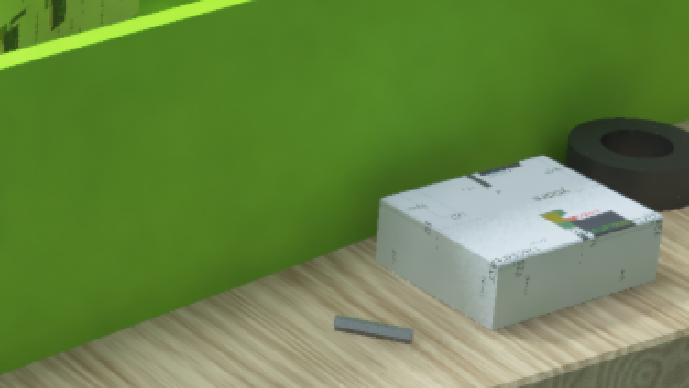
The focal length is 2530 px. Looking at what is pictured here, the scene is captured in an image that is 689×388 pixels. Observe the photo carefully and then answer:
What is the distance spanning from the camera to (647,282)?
102.2 cm

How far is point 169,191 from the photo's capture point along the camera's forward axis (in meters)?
0.95

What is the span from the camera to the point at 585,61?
111.3cm

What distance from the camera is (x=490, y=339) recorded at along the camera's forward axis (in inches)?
38.09
